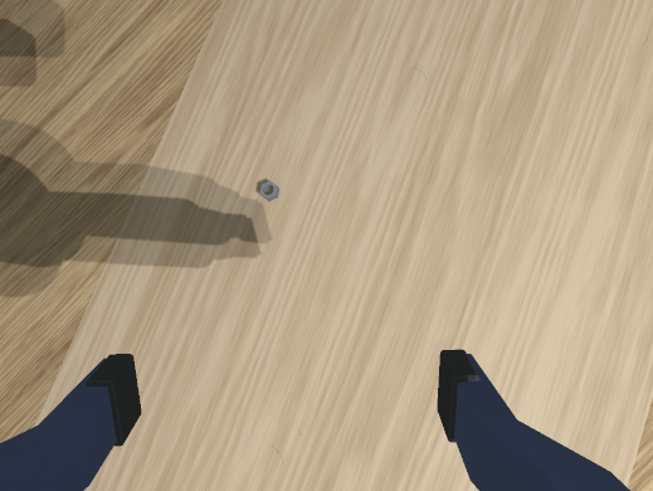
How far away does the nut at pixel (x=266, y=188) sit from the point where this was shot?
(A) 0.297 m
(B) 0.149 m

A

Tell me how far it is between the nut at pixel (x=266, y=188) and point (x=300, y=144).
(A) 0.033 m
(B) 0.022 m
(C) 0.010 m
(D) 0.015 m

A

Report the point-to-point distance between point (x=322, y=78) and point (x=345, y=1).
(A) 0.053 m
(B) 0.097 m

A

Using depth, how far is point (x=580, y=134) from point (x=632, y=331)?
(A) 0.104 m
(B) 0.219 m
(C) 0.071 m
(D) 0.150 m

A

